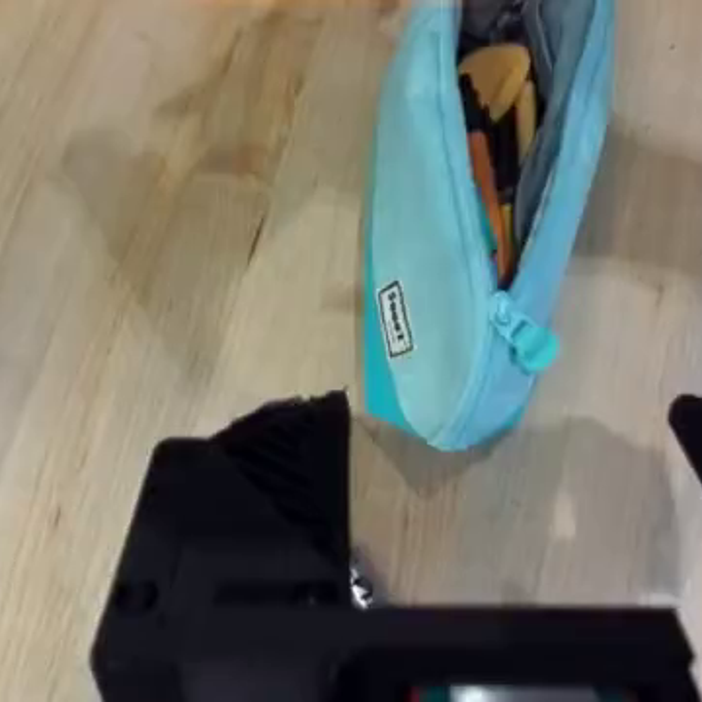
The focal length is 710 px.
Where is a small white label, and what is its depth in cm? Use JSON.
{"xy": [392, 312], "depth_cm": 32.0}
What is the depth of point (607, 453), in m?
0.346
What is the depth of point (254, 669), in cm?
9.7
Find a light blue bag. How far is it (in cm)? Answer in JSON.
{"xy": [459, 342], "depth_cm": 28.3}
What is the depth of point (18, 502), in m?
0.363
